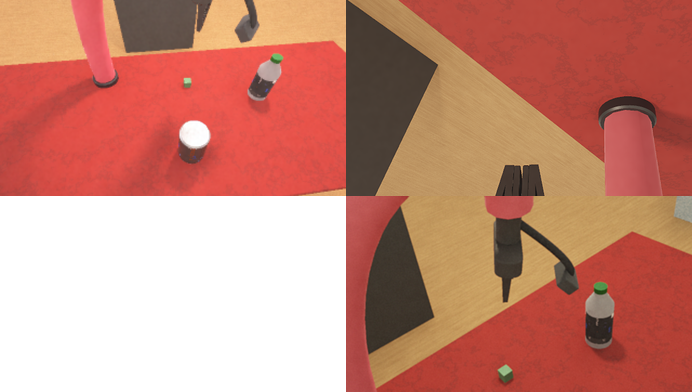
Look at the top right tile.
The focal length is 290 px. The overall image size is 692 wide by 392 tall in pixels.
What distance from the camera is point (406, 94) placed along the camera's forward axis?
1.532 meters

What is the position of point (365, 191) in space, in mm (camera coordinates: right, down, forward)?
(-626, 380, 1268)

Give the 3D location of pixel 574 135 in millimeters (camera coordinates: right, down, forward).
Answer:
(106, 72, 549)

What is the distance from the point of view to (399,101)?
58.75 inches

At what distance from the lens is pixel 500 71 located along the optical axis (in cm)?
43.6

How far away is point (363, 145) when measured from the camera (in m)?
1.316

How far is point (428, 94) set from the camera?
2012 millimetres

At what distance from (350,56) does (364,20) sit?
21.9cm

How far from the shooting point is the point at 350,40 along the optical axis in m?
1.410

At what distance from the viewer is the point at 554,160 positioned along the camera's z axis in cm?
249.5

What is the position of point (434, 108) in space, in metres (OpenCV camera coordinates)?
(-0.605, 0.073, 2.143)

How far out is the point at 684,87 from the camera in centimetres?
39.5

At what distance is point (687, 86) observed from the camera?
39.2 centimetres
